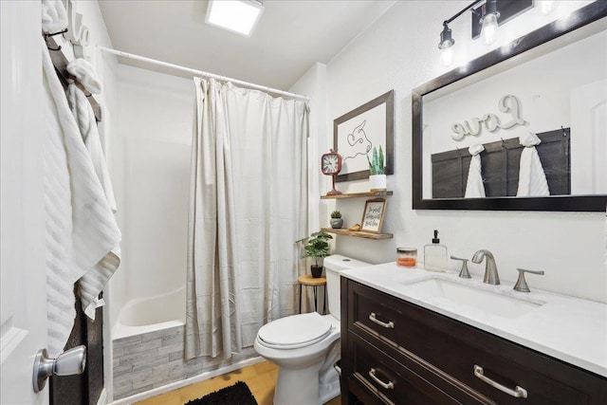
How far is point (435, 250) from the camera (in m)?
1.293
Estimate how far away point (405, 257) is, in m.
1.407
